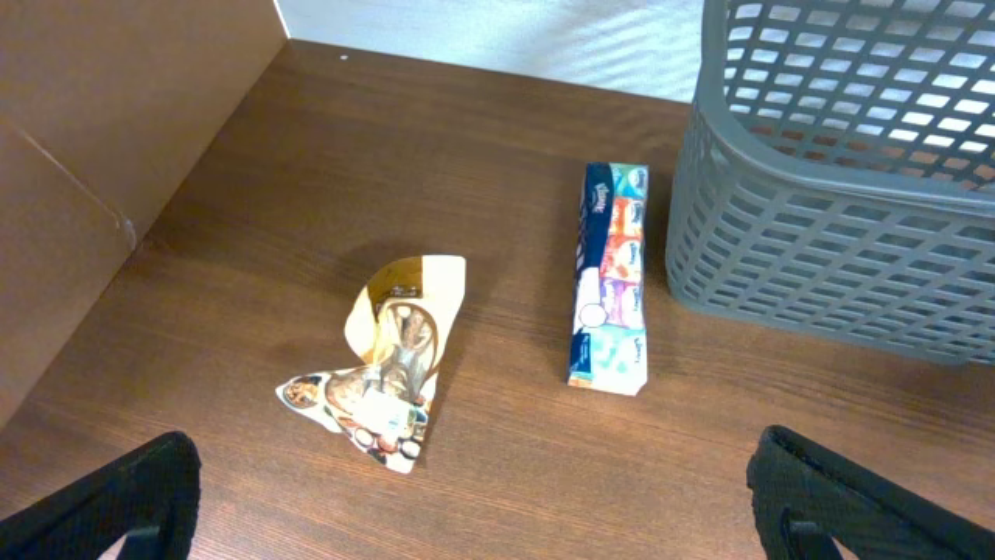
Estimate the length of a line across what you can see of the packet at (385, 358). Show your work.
Physical span ≈ 20.1 cm
Edge pixels: (341, 433), (448, 255)
Span in pixels = √((448 - 341)² + (433 - 255)²) = 208 px
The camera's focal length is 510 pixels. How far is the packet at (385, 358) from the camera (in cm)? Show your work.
Distance = focal length · physical span / span in pixels = 510 · 20.1 / 208 = 49.3 cm
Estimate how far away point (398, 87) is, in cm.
75.3
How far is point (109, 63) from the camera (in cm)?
53.3
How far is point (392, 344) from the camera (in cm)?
50.3
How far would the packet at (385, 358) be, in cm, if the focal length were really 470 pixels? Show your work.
Distance = focal length · physical span / span in pixels = 470 · 20.1 / 208 = 45.4 cm
